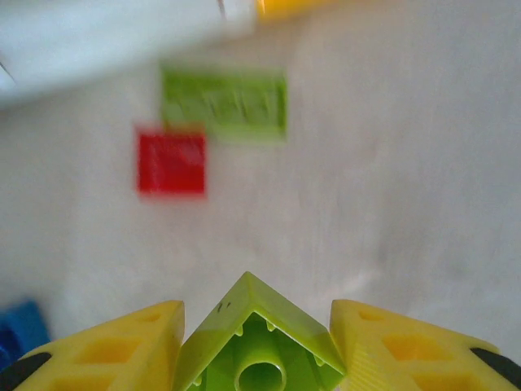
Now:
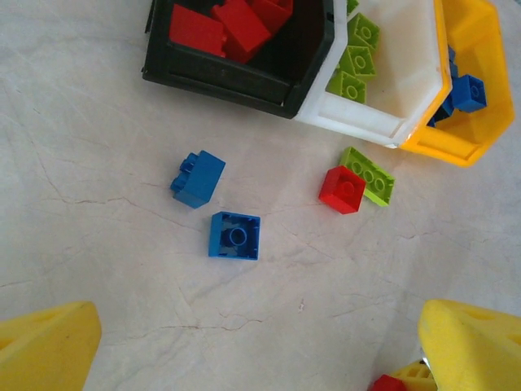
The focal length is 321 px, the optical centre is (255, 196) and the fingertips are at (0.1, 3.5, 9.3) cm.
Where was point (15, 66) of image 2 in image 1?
out of view
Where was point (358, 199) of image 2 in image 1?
[201, 176]
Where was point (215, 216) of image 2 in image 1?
out of view
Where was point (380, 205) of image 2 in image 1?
[272, 145]
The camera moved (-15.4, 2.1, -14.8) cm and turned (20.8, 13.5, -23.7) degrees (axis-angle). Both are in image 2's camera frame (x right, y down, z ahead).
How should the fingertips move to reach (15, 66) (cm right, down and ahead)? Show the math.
In image 1: out of view, so can't triangulate
Estimated depth ≈ 20.1 cm
Right of the camera ≈ -15.2 cm
Down from the camera ≈ -8.3 cm
From the fingertips = (right, down, depth) − fingertips = (-15.2, -8.3, 20.1) − (0.1, 3.5, 9.3) = (-15.3, -11.8, 10.8) cm
Would closing now pinch that exact spot? no
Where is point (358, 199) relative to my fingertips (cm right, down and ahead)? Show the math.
In image 1: (201, 176)
Lens distortion: small
Corrected for the turn = (201, 176) rotated by (-20.8, -13.5, 23.7) degrees = (106, 256)
Disparity in x = 106 − 358 = -252 px
Pixels from centre = 106 − 255 = -149 px
Depth = (focal length × move right − pixels from centre × move ahead) ÷ disparity = (321 × (-15.4) − (-149) × (-14.8)) ÷ (-252) = (-4943.4 − 2205.2) ÷ (-252) = -7148.6 ÷ (-252) = 28.4 cm
Right of the camera = (x − centre x) × depth ÷ focal length = (358 − 255) × 28.4 ÷ 321 = 9.1 cm
Down from the camera = (y − centre y) × depth ÷ focal length = (199 − 196) × 28.4 ÷ 321 = 0.3 cm
From the fingertips = (right, down, depth) − fingertips = (9.1, 0.3, 28.4) − (0.1, 3.5, 9.3) = (9.0, -3.2, 19.1) cm
Would closing now pinch that exact spot? no
